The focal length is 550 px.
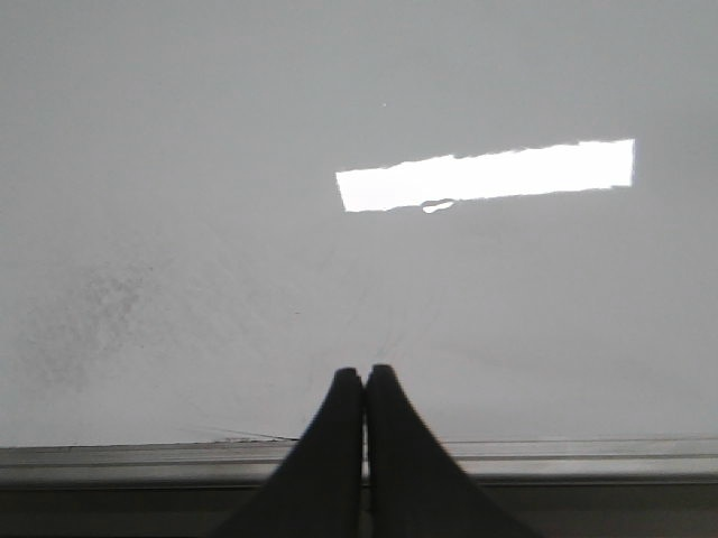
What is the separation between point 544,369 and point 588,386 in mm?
21

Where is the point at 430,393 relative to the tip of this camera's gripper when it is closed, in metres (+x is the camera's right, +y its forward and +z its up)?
(0.034, 0.168, -0.039)

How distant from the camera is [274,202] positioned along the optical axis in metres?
0.341

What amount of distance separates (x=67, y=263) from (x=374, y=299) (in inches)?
7.94

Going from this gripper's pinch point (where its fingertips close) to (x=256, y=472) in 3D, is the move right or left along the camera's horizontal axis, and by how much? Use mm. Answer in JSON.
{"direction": "left", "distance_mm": 56}

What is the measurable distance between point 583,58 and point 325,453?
321 mm

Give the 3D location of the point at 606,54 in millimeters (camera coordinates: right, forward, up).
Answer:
(144, 328, 120)

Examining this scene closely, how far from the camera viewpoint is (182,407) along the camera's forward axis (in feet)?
1.012

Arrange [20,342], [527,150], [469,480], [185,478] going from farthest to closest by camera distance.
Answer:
[20,342] → [527,150] → [185,478] → [469,480]

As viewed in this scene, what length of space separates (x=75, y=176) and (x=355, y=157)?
19.4cm

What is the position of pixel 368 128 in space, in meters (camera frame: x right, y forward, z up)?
(0.003, 0.345, 0.081)

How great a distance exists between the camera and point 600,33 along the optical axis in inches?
13.10

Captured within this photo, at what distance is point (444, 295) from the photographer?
0.301 metres

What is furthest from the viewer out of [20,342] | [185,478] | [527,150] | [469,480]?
[20,342]

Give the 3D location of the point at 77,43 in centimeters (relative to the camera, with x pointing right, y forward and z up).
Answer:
(-21.4, 41.6, 16.1)

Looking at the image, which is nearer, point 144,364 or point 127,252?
point 144,364

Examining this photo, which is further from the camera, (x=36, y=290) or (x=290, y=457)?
(x=36, y=290)

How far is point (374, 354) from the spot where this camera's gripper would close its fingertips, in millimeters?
182

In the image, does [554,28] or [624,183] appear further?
[554,28]

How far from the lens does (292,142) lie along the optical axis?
0.352m

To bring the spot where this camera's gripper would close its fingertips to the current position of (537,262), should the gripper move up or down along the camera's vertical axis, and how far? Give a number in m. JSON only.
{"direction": "up", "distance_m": 0.029}

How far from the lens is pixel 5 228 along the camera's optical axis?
0.373 meters

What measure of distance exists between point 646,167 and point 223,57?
0.918 ft

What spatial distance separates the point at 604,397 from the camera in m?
0.269

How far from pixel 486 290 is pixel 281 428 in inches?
5.23

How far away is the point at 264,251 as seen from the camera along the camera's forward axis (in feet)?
1.087

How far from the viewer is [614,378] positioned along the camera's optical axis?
27.1cm
